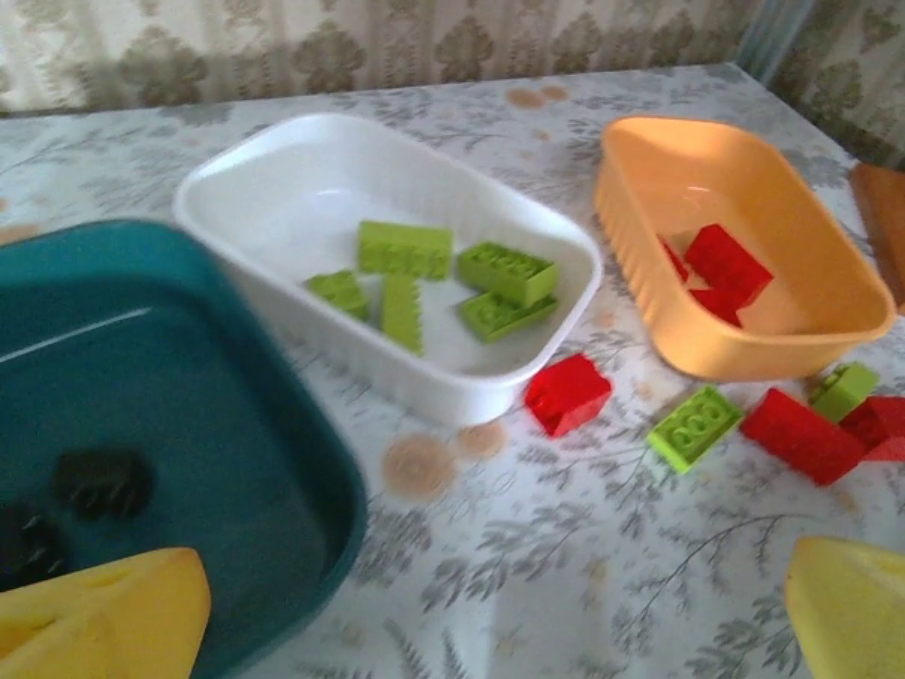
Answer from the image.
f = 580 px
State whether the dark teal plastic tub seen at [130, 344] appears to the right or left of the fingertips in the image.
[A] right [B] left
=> [B] left
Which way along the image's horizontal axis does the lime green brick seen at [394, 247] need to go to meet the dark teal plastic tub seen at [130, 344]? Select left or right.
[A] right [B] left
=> [B] left
